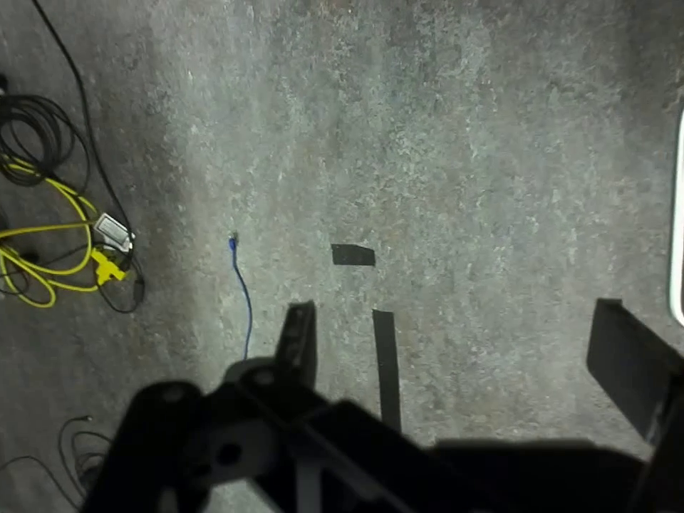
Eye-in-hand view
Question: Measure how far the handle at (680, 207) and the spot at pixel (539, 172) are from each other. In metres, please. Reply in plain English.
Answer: Measured point to point, the handle at (680, 207) and the spot at pixel (539, 172) are 0.782 metres apart.

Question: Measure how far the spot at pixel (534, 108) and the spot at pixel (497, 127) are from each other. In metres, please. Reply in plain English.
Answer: Measured point to point, the spot at pixel (534, 108) and the spot at pixel (497, 127) are 0.068 metres apart.

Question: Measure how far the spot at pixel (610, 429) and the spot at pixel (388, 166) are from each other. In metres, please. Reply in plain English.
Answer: Measured point to point, the spot at pixel (610, 429) and the spot at pixel (388, 166) are 0.720 metres apart.

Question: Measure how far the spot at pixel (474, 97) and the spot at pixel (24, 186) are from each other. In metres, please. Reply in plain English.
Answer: Measured point to point, the spot at pixel (474, 97) and the spot at pixel (24, 186) are 1.214 metres apart.

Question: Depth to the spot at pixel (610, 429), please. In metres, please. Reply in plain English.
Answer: The spot at pixel (610, 429) appears at a camera distance of 1.085 metres.

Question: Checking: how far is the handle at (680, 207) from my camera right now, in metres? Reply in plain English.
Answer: The handle at (680, 207) sits 0.212 metres from the camera.

